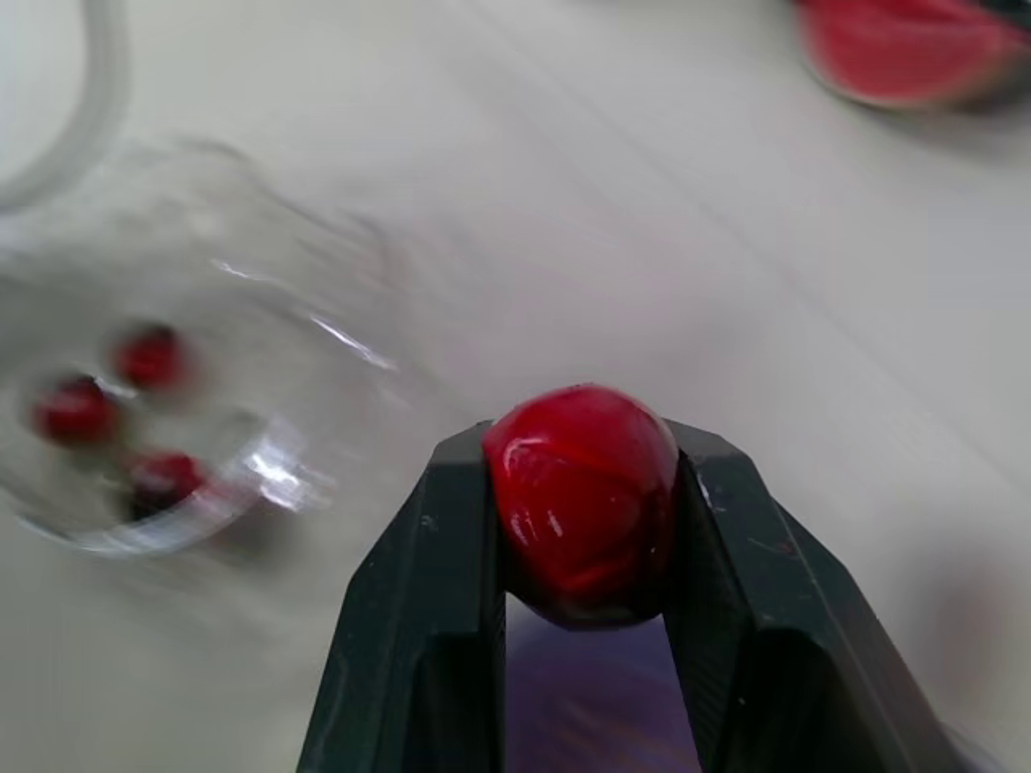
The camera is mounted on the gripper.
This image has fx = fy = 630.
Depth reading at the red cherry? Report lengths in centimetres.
6.9 cm
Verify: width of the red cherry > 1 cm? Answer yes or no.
Yes
